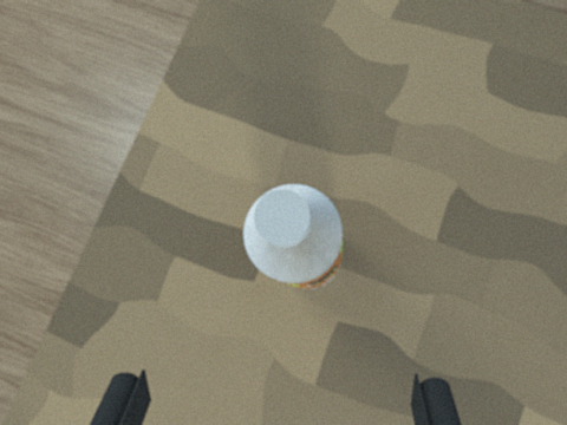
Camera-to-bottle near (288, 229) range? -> About 0.261m
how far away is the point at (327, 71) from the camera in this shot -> About 0.478m
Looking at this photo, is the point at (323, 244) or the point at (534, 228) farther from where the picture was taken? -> The point at (534, 228)
